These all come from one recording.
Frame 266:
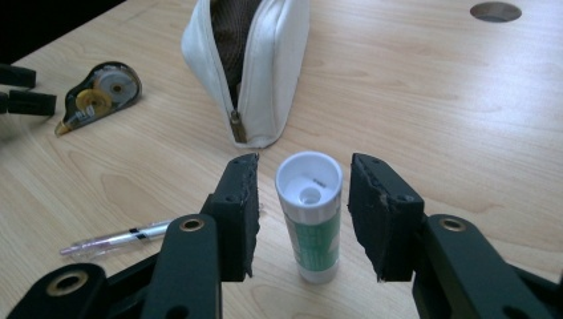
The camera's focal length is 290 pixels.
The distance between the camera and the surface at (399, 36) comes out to 32.4 cm.
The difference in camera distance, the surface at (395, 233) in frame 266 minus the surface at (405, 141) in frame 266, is -15.8 cm.
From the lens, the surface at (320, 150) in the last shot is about 23.7 cm away.
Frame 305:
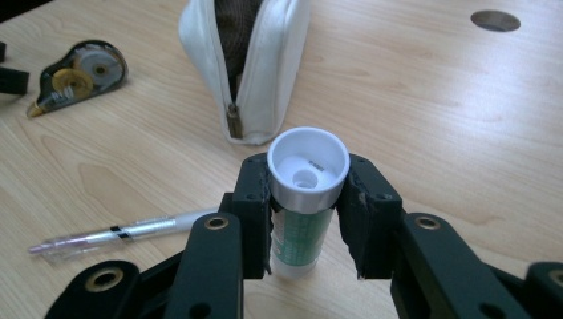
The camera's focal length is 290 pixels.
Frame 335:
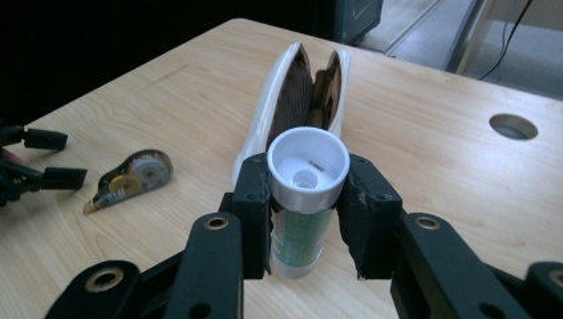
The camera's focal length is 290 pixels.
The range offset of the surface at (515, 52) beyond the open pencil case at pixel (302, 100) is 132.5 cm.
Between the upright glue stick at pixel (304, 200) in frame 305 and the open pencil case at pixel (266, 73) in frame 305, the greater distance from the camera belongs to the open pencil case.
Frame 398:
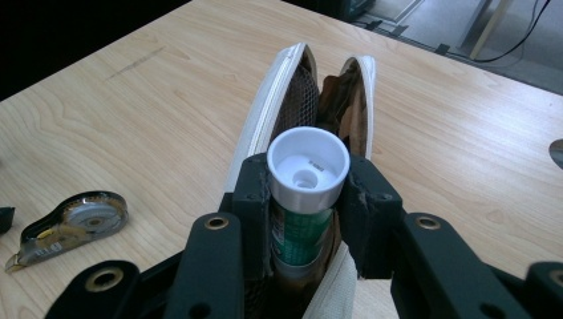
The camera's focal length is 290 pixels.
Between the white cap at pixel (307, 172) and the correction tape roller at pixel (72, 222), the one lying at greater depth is the correction tape roller.
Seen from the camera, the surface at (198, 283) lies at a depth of 5.2 cm.
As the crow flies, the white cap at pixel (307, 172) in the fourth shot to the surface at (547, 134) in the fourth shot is 31.4 cm.
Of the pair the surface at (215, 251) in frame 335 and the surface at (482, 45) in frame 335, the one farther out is the surface at (482, 45) in frame 335.
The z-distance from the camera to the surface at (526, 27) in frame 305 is 31.5 cm.
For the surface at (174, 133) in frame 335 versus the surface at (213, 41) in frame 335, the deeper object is the surface at (213, 41) in frame 335.
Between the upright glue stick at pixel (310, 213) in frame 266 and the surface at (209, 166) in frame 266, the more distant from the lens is the surface at (209, 166) in frame 266.
